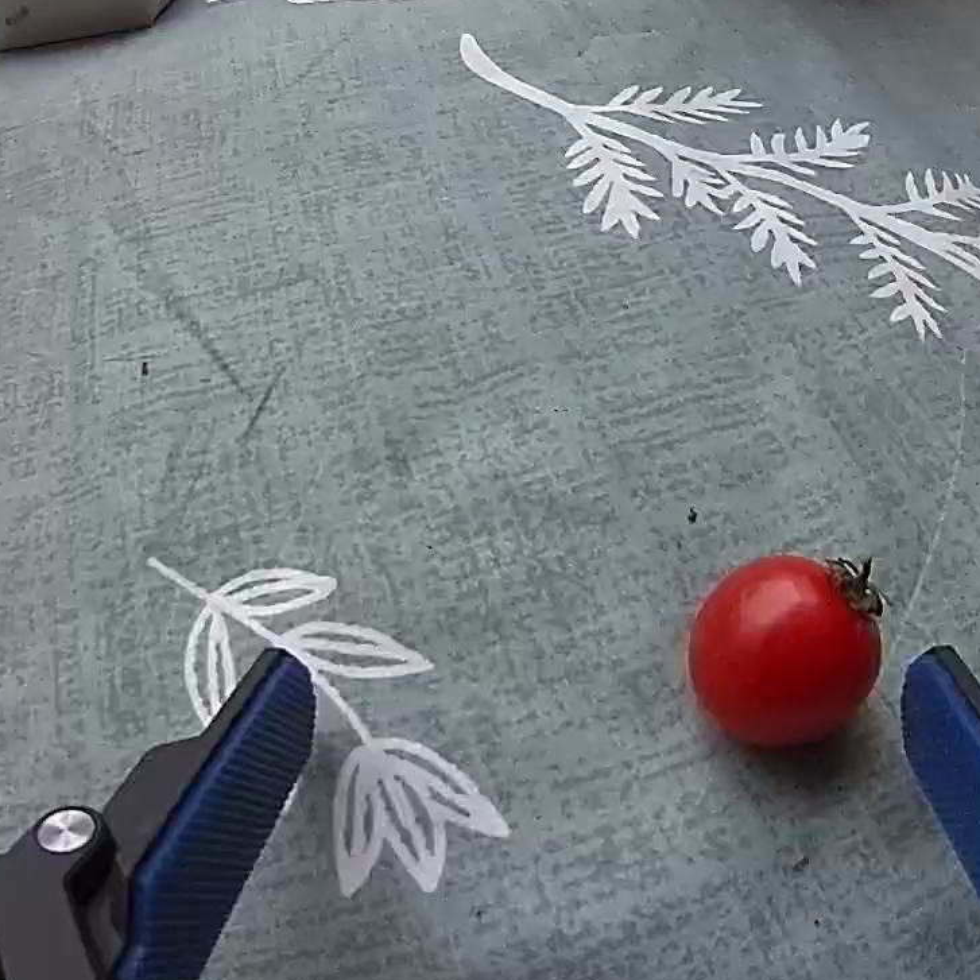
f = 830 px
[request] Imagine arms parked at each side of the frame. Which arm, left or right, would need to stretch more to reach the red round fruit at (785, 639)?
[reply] left
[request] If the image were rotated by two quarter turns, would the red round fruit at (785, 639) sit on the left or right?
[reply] left
